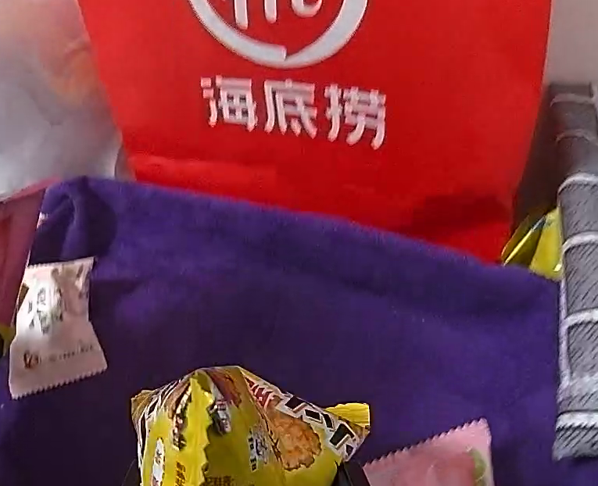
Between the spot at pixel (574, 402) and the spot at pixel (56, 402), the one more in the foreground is the spot at pixel (574, 402).
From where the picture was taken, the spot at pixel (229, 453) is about 7.3 centimeters away.
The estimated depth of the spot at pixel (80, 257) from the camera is 27.0 centimeters.
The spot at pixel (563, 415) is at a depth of 15.1 centimeters.
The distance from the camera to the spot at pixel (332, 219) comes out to 24.3 centimeters.
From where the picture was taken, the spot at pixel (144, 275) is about 26.7 centimeters away.
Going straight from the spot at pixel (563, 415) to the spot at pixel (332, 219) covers 14.2 centimeters.
